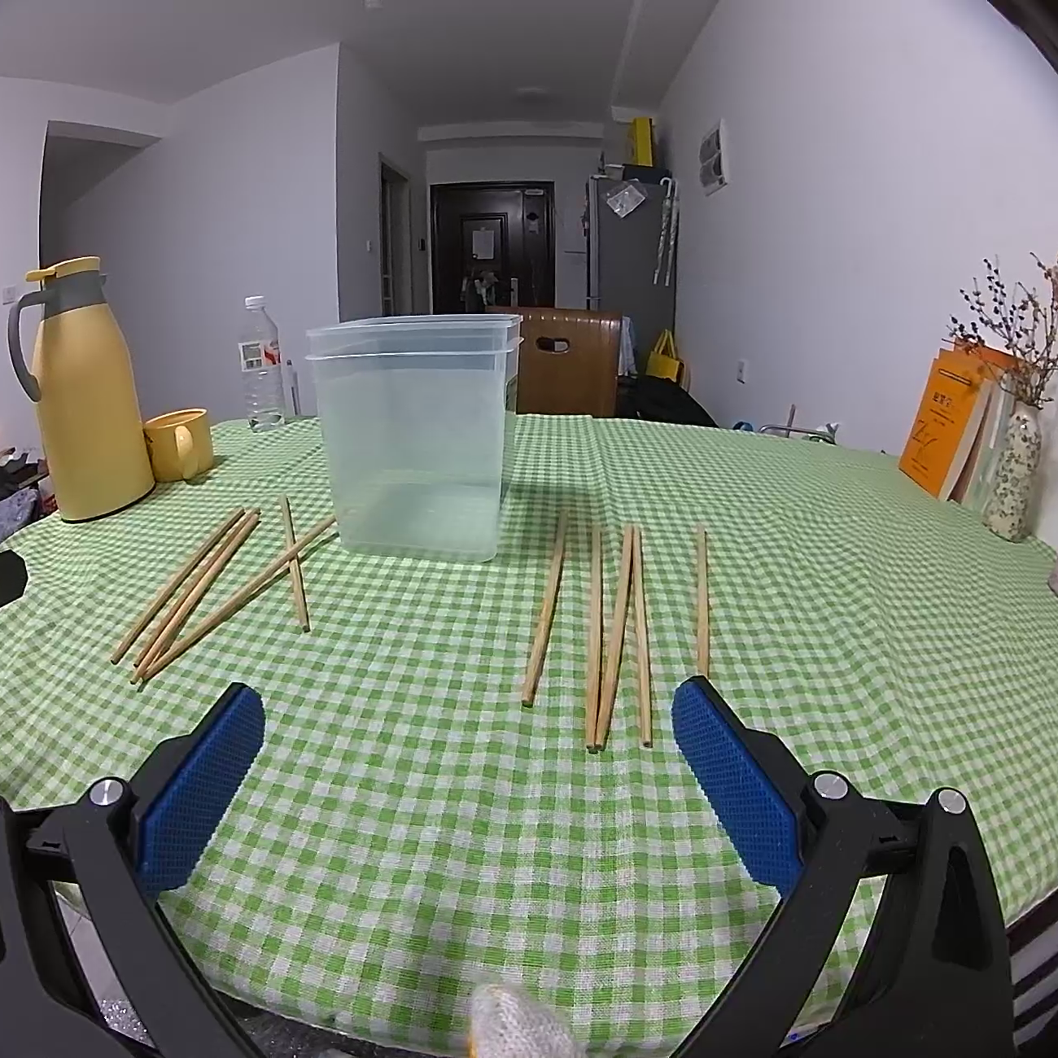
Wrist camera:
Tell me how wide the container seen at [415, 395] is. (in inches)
5.5 inches
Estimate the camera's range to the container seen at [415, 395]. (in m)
0.332 metres
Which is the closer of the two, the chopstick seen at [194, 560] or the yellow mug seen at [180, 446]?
the chopstick
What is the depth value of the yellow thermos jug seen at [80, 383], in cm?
42.0 centimetres
